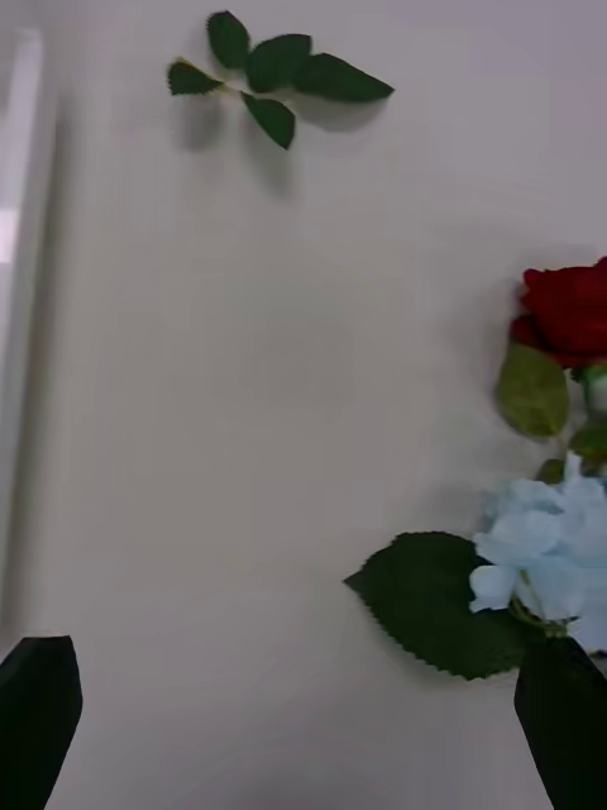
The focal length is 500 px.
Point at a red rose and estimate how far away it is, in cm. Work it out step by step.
Location: (569, 317)
Endpoints: (558, 270), (558, 361)
Size in pixels = 361 - 270 = 91 px
Real size ≈ 5.8 cm
Depth = focal length * real size / size in pixels = 500 * 5.8 / 91 = 31.9 cm
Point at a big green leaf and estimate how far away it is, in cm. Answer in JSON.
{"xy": [531, 392], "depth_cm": 31.8}
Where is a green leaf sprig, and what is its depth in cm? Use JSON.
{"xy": [287, 60], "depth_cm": 31.3}
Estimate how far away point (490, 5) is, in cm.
37.4
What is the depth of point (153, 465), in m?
0.27
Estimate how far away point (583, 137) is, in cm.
38.3
